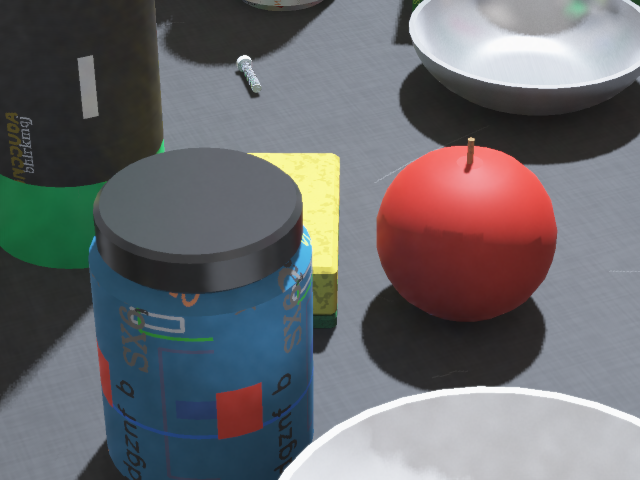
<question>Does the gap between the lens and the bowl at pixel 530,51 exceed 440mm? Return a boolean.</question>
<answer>True</answer>
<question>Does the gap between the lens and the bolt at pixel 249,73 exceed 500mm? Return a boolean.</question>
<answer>True</answer>
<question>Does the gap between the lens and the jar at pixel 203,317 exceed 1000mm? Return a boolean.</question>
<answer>False</answer>
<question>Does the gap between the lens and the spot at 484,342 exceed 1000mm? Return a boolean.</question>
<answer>False</answer>
